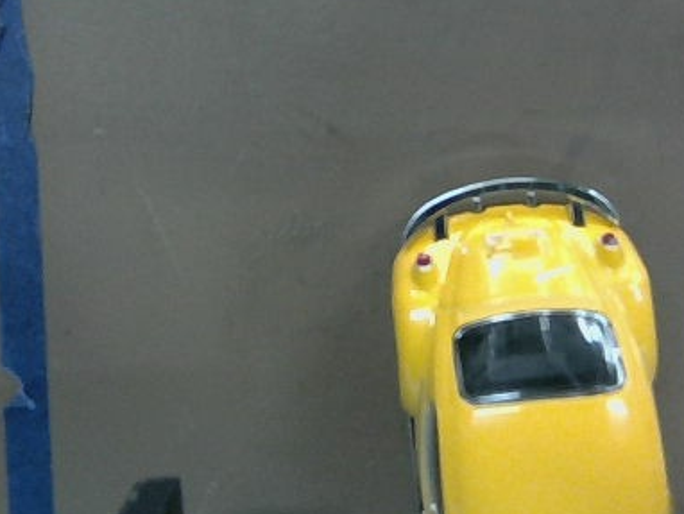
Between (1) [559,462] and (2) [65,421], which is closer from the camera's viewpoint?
(1) [559,462]

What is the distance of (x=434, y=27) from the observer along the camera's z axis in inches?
6.38

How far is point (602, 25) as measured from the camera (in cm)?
15.9

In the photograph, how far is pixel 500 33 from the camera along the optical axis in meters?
0.161

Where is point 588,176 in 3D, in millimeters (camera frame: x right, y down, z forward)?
(50, -16, 165)

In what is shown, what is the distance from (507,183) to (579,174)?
0.015 meters

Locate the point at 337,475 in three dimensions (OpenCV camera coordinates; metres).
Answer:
(-0.001, 0.046, 0.180)

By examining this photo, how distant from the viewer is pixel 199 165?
0.171 metres

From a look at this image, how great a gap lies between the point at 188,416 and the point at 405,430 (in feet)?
0.151

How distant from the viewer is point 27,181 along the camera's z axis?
0.573ft

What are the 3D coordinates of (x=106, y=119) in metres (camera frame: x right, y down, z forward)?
(-0.048, -0.028, 0.171)

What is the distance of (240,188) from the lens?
17.1cm

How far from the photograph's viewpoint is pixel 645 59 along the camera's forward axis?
6.29 inches

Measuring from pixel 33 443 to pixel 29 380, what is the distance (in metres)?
0.014

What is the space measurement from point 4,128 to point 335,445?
0.096 metres

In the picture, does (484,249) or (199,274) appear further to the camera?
(199,274)

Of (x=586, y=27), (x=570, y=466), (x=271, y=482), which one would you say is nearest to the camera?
(x=570, y=466)

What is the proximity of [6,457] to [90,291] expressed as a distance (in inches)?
1.64

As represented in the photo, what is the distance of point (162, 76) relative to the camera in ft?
0.552

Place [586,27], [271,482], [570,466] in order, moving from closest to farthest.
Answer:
[570,466]
[586,27]
[271,482]

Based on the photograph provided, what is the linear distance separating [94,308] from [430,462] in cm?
7.8

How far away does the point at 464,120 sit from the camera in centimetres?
16.5

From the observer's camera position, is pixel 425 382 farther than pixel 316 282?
No
